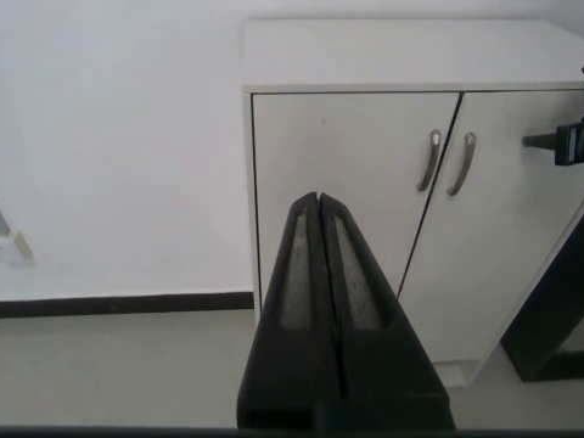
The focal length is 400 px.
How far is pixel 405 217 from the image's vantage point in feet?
1.905

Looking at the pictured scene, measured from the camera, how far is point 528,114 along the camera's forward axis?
0.491 metres

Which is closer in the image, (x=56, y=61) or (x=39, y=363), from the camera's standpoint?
(x=56, y=61)

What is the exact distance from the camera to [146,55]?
673 millimetres

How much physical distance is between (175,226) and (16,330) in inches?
22.31

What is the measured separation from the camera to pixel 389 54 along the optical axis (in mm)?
519

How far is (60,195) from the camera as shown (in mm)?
836

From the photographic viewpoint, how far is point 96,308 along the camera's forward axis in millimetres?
1068

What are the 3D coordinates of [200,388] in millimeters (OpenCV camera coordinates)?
(-223, 411, 958)

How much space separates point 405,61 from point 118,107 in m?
0.510

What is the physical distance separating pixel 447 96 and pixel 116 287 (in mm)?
912

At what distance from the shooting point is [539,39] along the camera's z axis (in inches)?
23.31

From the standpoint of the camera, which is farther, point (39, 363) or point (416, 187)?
point (39, 363)

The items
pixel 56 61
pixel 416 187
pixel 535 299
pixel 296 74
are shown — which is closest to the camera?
pixel 296 74

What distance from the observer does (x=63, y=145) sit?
76.4 cm

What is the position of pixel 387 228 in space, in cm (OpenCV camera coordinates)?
(14.0, 1.3, 59.2)

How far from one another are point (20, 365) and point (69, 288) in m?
0.221

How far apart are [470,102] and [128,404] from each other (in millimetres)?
942

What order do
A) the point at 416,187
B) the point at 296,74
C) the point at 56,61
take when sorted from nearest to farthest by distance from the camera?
the point at 296,74, the point at 416,187, the point at 56,61

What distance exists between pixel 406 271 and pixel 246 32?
1.481 feet

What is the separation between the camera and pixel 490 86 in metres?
0.462

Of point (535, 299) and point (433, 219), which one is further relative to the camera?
point (535, 299)

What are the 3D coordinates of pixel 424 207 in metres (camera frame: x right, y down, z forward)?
(0.189, -0.017, 0.577)
